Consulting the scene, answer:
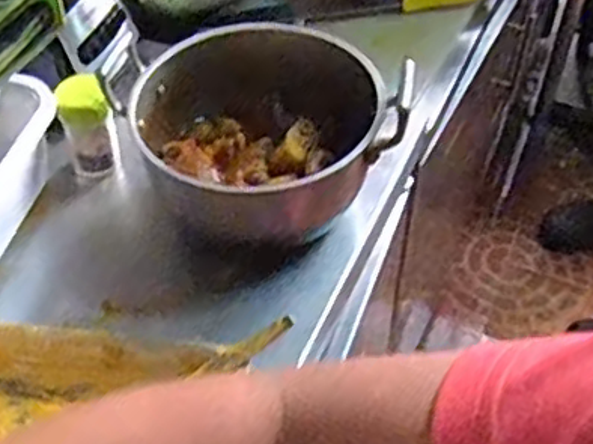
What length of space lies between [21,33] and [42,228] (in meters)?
0.231

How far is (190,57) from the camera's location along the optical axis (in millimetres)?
715

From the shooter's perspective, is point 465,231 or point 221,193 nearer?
point 221,193

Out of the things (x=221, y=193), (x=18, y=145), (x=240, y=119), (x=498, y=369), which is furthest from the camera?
(x=240, y=119)

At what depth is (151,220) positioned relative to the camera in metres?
0.774

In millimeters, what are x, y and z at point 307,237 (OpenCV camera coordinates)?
(8, 11, 674)

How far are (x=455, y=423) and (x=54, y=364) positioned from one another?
1.300 feet

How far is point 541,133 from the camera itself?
201.5 centimetres

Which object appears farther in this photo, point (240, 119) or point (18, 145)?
point (240, 119)

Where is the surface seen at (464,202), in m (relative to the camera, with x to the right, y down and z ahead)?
(0.349, -0.043, 1.820)

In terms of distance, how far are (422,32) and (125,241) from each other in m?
0.401

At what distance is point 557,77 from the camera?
6.656ft

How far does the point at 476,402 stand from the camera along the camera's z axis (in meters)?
0.255

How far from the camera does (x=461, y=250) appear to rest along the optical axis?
1.773 metres

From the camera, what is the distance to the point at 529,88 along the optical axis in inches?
77.71

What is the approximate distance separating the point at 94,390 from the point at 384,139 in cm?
27.6

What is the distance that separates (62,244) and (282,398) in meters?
0.503

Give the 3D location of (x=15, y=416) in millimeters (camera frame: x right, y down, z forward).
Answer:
(-195, 134, 570)

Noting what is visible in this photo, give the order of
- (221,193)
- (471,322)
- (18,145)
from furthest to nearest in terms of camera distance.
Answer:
(471,322) → (18,145) → (221,193)

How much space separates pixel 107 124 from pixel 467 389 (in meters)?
0.539

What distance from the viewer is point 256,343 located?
22.89 inches

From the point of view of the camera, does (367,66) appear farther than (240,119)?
No

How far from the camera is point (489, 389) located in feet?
0.843
